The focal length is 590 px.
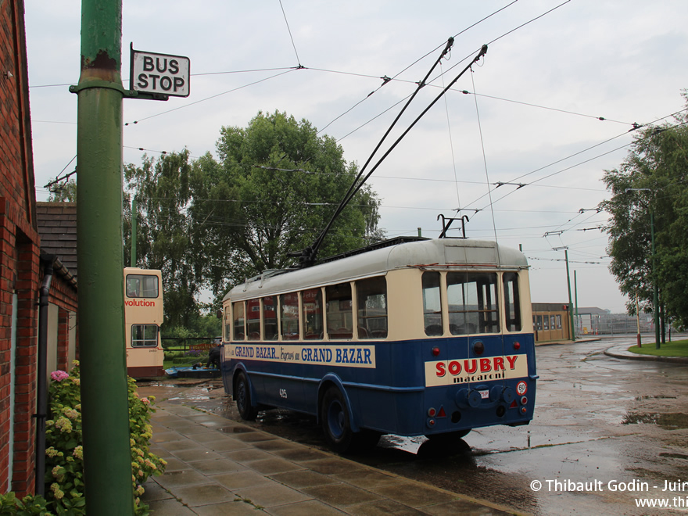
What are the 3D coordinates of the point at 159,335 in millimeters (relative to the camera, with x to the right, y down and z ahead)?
(-7218, 3050, 23265)

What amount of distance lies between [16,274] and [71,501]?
1.78 m

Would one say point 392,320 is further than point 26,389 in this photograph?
Yes

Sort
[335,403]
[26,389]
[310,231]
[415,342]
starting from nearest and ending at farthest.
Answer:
[26,389] → [415,342] → [335,403] → [310,231]

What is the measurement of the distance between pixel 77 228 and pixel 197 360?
94.8 feet

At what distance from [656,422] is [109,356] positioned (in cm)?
1020

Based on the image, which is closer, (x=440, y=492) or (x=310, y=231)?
(x=440, y=492)

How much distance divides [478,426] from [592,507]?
194cm

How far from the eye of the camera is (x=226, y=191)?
34.3 meters

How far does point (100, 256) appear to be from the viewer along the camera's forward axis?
2.93m

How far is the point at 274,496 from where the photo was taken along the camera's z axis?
241 inches

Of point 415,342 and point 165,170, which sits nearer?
point 415,342

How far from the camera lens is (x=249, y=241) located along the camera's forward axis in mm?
36439

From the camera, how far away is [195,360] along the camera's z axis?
31413 mm

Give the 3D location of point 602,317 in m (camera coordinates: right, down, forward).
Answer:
(32.49, 7.42, 74.04)

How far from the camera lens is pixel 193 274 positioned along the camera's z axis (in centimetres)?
3635

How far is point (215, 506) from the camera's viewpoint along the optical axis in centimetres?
583

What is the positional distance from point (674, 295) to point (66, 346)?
88.2ft

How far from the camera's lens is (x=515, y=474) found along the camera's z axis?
23.4 ft

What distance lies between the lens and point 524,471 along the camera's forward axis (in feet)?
23.9

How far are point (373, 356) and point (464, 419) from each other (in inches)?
55.2

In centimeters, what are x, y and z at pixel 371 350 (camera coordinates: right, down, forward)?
(37, 124, 788)

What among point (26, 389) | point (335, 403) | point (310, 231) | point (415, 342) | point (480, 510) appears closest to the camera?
point (26, 389)
